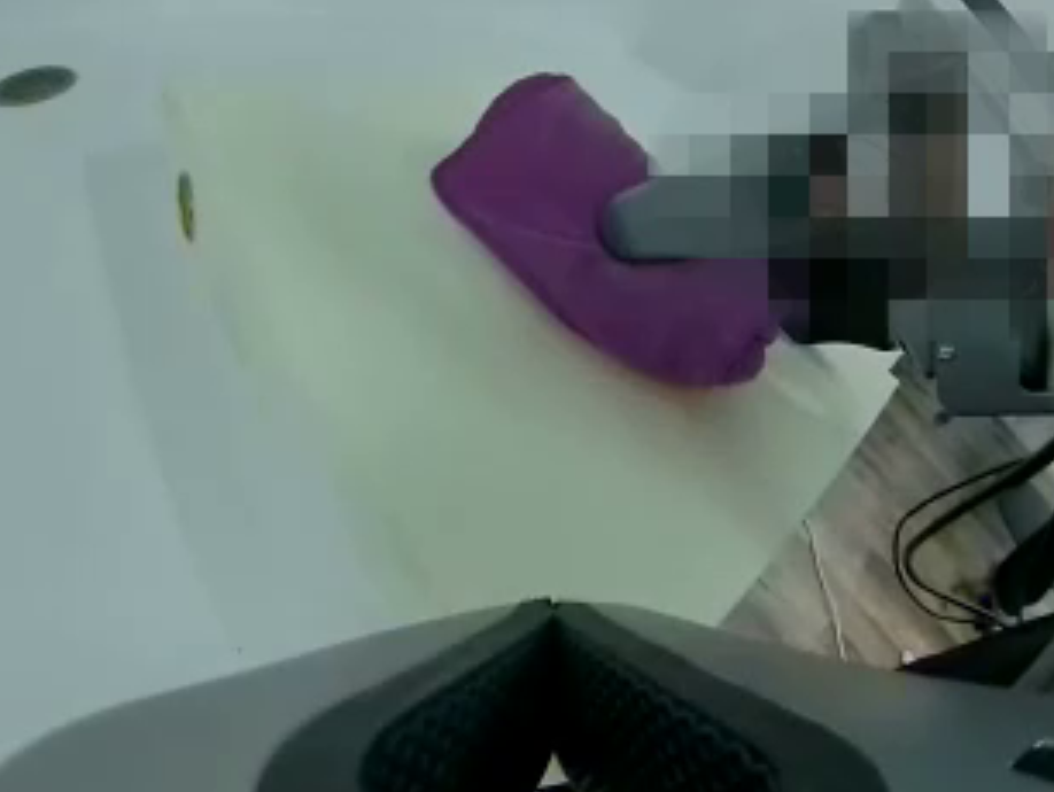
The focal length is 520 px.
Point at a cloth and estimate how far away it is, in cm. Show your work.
Position in the image: (583, 249)
Endpoints: (480, 120), (750, 376)
Apparent span = sqrt((750 - 480)^2 + (376 - 120)^2) = 372 px
True span: about 14.5 cm
Distance from the camera = focal length * true span / apparent span = 520 * 14.5 / 372 = 20.3 cm
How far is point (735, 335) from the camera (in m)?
0.181
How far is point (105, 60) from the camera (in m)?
0.310
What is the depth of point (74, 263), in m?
0.196
